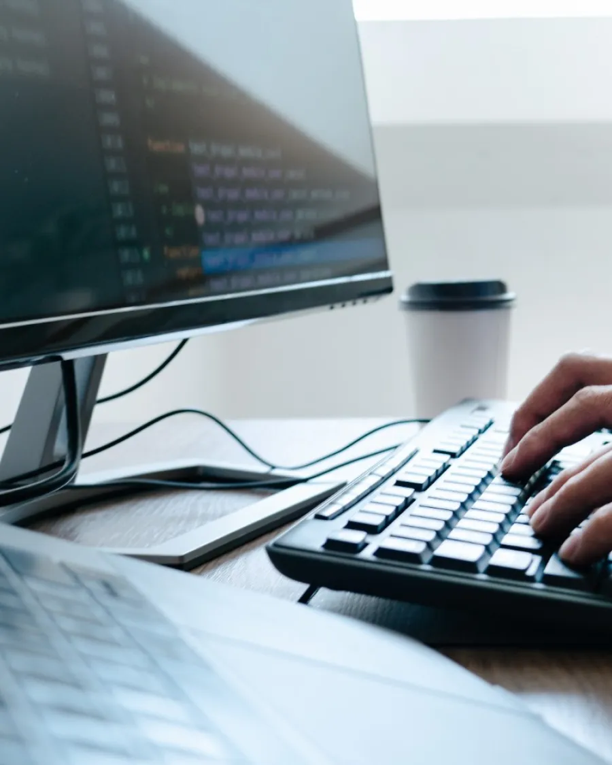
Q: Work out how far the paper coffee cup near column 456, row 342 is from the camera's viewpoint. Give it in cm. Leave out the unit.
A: 94.4
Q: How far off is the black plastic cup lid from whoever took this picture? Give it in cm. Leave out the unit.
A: 93.5
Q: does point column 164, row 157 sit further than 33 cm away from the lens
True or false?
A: True.
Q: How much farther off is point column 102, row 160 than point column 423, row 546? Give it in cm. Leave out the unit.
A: 8.1
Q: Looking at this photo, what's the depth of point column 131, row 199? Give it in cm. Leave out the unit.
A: 58.7
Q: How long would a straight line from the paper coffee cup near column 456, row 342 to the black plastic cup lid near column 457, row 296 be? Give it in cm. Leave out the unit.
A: 3.7
